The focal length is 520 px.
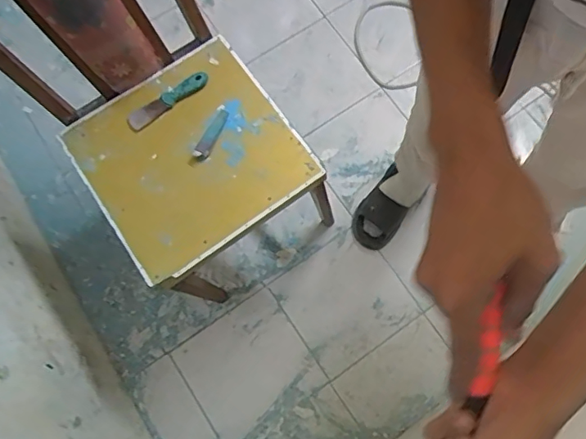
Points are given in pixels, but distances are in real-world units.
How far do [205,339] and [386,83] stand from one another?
870 millimetres

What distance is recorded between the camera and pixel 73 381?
45.54 inches

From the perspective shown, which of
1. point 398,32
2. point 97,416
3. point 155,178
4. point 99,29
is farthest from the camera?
point 398,32

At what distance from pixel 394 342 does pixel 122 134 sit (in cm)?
80.1

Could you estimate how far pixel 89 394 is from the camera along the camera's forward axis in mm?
1190

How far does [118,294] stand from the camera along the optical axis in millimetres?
1408

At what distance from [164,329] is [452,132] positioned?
1200 millimetres

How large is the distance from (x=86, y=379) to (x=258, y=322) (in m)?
0.400

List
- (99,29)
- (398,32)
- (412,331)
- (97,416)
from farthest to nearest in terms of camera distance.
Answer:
(398,32) → (412,331) → (97,416) → (99,29)

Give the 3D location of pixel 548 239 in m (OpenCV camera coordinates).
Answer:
(0.148, 0.011, 0.284)

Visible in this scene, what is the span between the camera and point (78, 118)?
1085 mm

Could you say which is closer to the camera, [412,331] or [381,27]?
[412,331]

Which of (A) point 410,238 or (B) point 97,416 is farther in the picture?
(A) point 410,238

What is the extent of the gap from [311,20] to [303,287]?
0.821 meters

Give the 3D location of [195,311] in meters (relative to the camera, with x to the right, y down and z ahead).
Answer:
(-0.244, 0.236, 1.384)

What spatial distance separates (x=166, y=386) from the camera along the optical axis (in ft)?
4.424

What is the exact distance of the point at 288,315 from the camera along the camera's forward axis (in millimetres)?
1357

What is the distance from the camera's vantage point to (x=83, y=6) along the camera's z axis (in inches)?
35.09

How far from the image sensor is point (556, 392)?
30.7cm

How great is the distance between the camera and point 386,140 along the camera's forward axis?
1446mm

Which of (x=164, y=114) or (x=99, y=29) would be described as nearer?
(x=99, y=29)

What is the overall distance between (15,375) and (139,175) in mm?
413

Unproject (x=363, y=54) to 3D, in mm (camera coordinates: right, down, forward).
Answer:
(216, -499, 1535)
